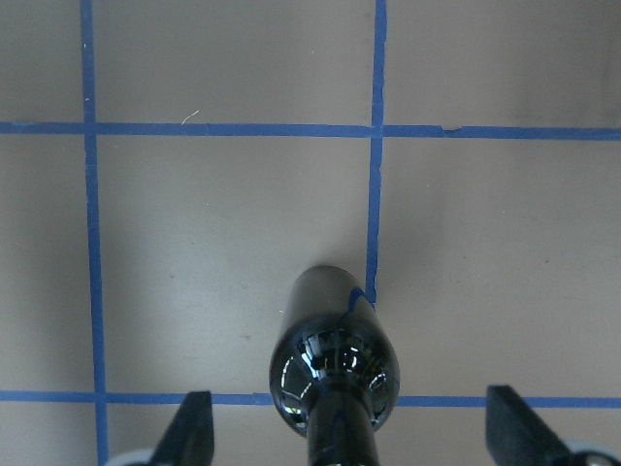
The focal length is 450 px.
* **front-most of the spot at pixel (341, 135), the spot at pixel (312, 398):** the spot at pixel (312, 398)
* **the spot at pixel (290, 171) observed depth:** 38.1 centimeters
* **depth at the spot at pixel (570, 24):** 36.6 centimeters
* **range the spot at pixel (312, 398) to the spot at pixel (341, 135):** 23.0 centimeters
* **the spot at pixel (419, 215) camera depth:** 38.5 centimeters
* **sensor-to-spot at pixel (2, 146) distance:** 37.8 centimeters
